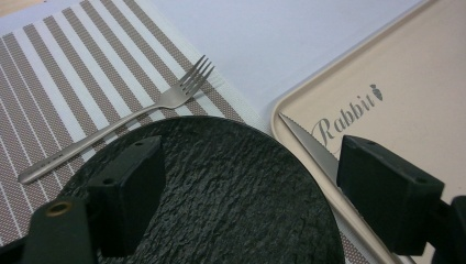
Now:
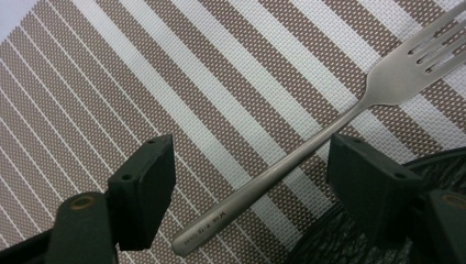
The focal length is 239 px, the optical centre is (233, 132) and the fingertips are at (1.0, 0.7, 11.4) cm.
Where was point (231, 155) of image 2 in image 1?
[77, 120]
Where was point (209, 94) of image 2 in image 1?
[73, 85]
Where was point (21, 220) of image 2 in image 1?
out of view
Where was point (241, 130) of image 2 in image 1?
[86, 107]
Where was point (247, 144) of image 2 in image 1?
[88, 115]
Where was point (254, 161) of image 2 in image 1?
[90, 125]
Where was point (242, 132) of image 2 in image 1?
[87, 108]
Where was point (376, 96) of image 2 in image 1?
[163, 103]
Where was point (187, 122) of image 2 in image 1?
[55, 98]
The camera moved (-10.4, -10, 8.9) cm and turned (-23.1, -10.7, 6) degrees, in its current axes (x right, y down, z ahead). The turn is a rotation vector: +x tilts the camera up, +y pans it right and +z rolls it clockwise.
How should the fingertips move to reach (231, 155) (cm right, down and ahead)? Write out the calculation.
In image 1: (77, 120)
Lens distortion: small
With the camera's turn undone = (77, 120) rotated by (23.1, 10.7, -6) degrees = (119, 37)
Parallax in y = 37 - 155 = -118 px
Pixels from centre = 37 - 132 = -95 px
Depth = (focal length · move down - pixels from centre · move ahead) / parallax = (239 · (-10) - (-95) · 8.9) / (-118) = (-2390 - (-845.5)) / (-118) = -1544.5 / (-118) = 13.1 cm
Right of the camera = (x - centre x) · depth / focal length = (231 - 233) · 13.1 / 239 = -0.1 cm
Down from the camera = (y - centre y) · depth / focal length = (155 - 132) · 13.1 / 239 = 1.3 cm
From the fingertips = (right, down, depth) - fingertips = (-0.1, 1.3, 13.1) - (1.0, 0.7, 11.4) = (-1.1, 0.6, 1.7) cm
Between the fingers? no
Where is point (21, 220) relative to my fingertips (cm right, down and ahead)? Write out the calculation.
In image 1: out of view, so can't triangulate
Estimated depth ≈ 15.6 cm
Right of the camera = (x - centre x) · depth / focal length = (21 - 233) · 15.6 / 239 = -13.8 cm
Down from the camera = (y - centre y) · depth / focal length = (220 - 132) · 15.6 / 239 = 5.7 cm
From the fingertips = (right, down, depth) - fingertips = (-13.8, 5.7, 15.6) - (1.0, 0.7, 11.4) = (-14.8, 5.0, 4.2) cm
Between the fingers? no
